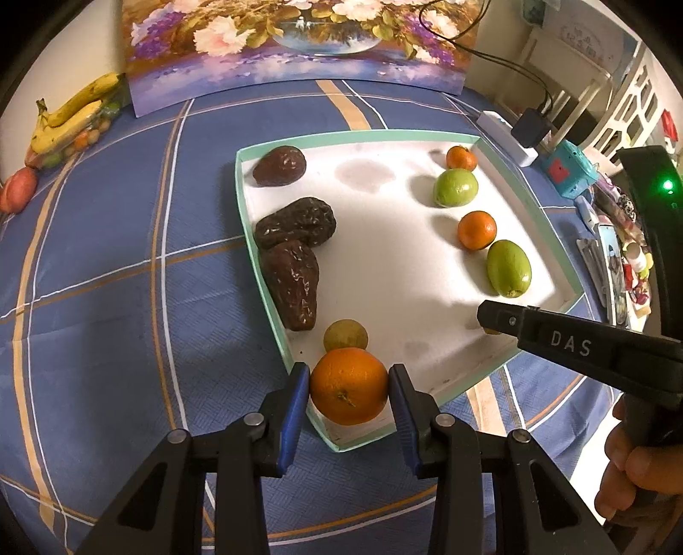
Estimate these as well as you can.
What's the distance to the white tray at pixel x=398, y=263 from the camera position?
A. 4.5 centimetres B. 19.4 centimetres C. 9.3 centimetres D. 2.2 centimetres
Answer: B.
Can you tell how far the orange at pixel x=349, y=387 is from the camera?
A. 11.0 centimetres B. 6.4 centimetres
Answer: A.
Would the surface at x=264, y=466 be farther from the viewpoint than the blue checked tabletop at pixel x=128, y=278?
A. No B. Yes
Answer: A.
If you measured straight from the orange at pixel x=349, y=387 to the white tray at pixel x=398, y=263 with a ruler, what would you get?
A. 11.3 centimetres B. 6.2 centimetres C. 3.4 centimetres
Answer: A.
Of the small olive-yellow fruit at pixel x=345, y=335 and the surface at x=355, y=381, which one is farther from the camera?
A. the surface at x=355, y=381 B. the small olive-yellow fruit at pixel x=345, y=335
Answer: B.
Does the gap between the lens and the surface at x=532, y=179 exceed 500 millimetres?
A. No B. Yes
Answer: A.
